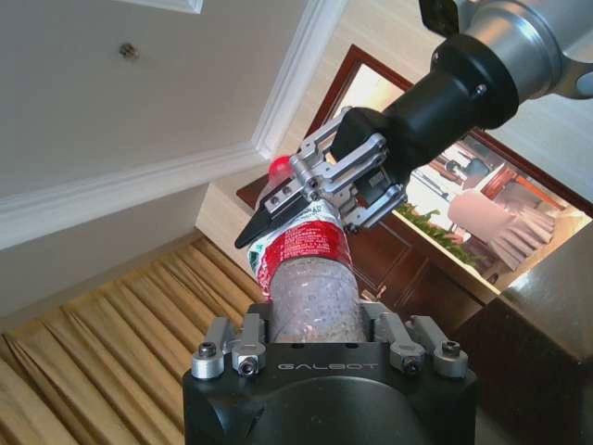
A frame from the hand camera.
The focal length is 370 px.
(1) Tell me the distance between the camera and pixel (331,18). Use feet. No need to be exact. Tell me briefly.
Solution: Approximately 7 ft.
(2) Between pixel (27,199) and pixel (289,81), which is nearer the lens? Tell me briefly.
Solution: Pixel (27,199).
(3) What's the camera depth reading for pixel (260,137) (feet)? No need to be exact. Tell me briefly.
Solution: Roughly 9 ft from the viewpoint.
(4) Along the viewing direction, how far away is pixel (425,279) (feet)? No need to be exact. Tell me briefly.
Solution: About 7 ft from the camera.
